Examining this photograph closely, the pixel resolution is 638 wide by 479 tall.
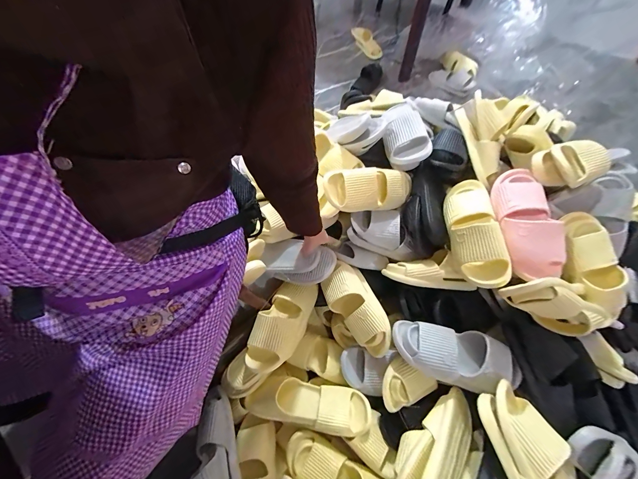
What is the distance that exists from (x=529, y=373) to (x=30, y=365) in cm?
97.8

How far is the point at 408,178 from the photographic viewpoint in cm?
77.0

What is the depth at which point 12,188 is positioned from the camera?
0.161 m

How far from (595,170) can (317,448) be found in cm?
90.2

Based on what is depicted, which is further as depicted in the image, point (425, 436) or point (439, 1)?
point (439, 1)

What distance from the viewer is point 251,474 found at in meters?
0.625

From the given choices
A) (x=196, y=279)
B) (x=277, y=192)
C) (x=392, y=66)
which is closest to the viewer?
(x=196, y=279)

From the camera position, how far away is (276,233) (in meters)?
0.742

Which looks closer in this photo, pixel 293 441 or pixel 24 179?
pixel 24 179

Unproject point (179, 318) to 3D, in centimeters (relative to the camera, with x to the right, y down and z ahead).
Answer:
(-19.2, 11.0, 37.4)

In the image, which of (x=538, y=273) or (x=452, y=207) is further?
(x=452, y=207)

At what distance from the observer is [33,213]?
0.174 metres

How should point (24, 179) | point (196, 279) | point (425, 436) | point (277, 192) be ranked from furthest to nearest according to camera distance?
1. point (425, 436)
2. point (277, 192)
3. point (196, 279)
4. point (24, 179)

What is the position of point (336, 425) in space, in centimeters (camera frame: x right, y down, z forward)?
(4.1, 43.3, 63.2)

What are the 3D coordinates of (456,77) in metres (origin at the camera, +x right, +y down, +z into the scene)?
(0.818, -0.966, 1.621)

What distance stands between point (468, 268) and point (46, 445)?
820 millimetres

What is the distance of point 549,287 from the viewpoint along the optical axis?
1.717ft

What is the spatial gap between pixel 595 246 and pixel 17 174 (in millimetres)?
958

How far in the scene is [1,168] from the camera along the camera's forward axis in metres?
0.153

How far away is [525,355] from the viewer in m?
0.637

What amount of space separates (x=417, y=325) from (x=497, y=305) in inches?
9.38

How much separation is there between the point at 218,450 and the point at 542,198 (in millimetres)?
955

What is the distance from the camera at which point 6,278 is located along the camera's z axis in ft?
0.660
